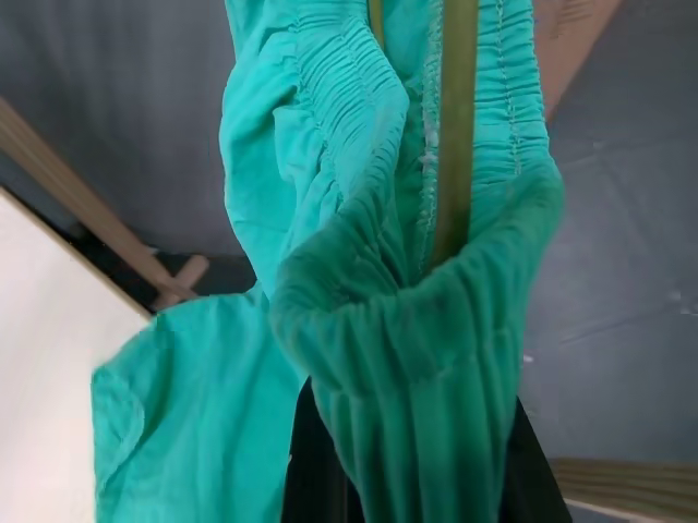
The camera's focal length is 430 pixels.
The picture puts the gathered waistband at (360, 121) at a depth of 112 mm.
The spot at (60, 298) and the gathered waistband at (360, 121) sit about 301 mm from each other.
Comparing the spot at (321, 134) with the spot at (444, 148), the nearer to the camera is the spot at (444, 148).
The spot at (444, 148) and the spot at (64, 271) sit about 333 mm from each other.
Along the camera's viewing axis, the spot at (64, 271) is 320 mm out.
